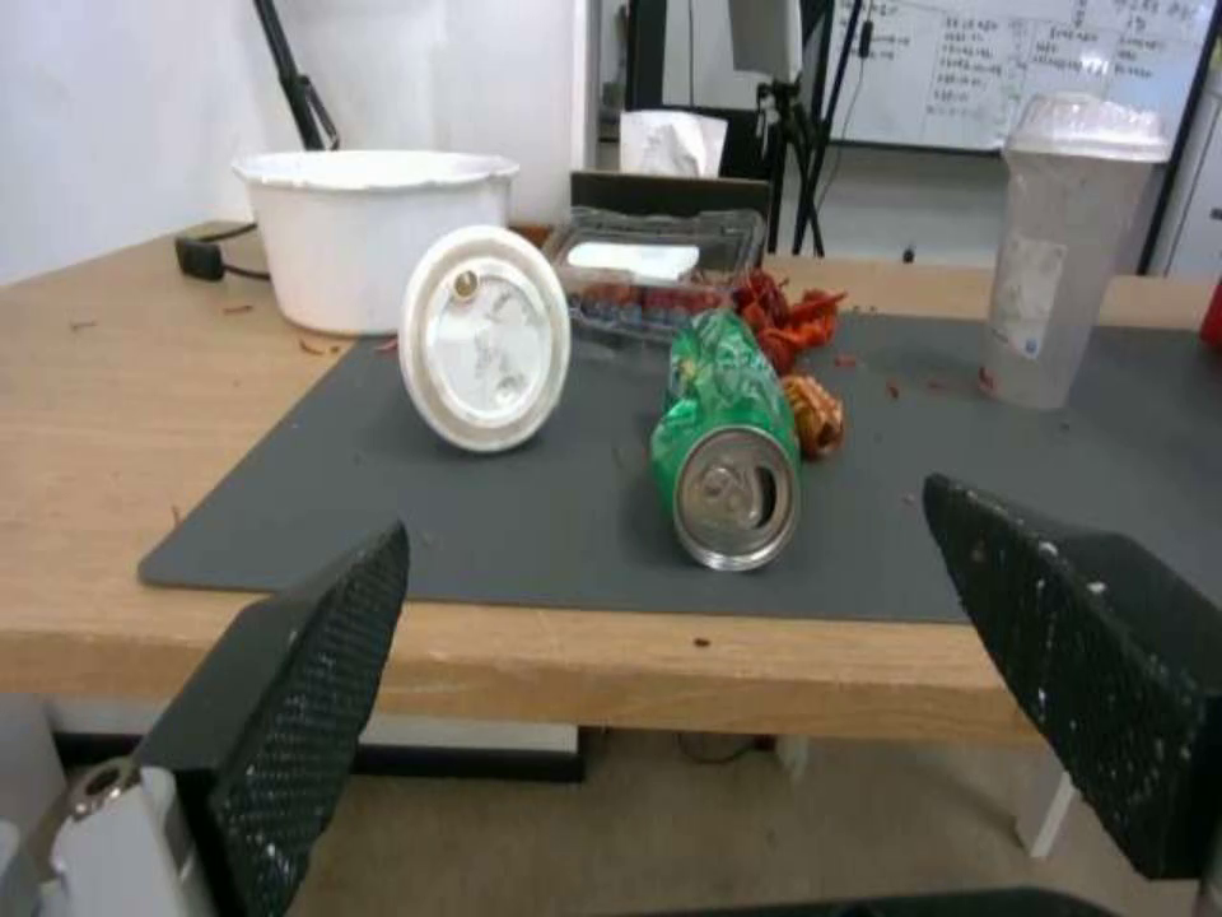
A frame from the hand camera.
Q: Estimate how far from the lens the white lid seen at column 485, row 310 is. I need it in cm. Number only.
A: 32
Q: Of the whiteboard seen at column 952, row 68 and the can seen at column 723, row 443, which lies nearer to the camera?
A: can
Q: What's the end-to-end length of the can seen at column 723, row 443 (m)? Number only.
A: 0.13
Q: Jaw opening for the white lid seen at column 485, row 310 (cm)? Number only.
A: 9
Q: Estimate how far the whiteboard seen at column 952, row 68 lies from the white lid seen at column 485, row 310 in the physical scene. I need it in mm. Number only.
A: 2629
